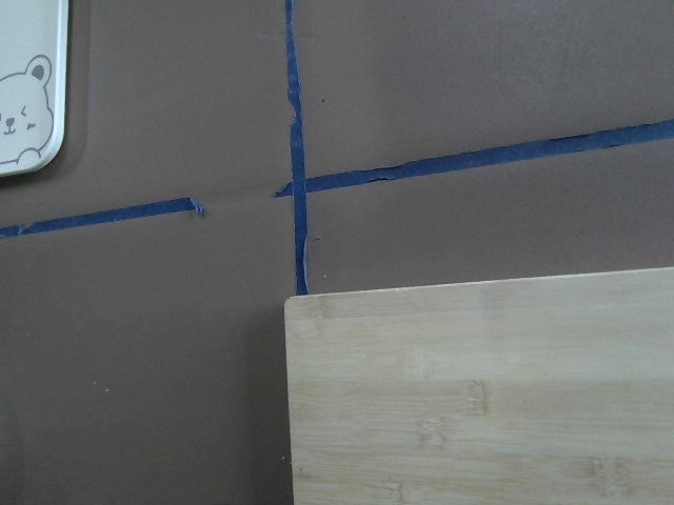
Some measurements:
**Question:** i need the depth for pixel (194, 378)
**Answer:** Pixel (194, 378) sits about 0.35 meters away.

**Question:** How far do you reckon pixel (194, 378) is from pixel (213, 116)?
**Answer:** Straight line: 0.20 meters.

**Question:** How far is it from pixel (542, 285) over to pixel (134, 405)?
**Answer:** Looks like 0.30 meters.

